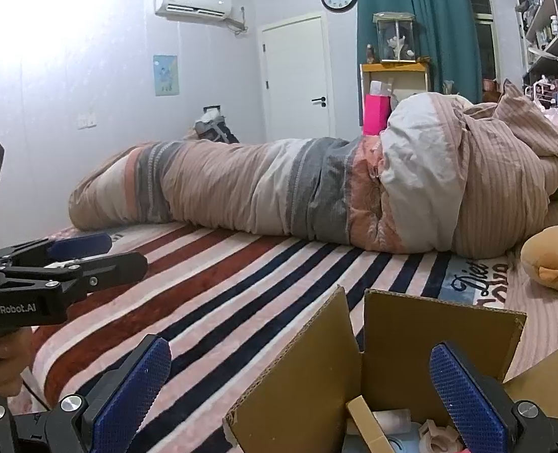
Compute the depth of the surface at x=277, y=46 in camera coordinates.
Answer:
about 324.2 centimetres
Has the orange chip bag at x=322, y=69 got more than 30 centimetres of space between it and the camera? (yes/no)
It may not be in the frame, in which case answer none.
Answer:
none
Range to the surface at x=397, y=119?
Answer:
about 61.2 centimetres
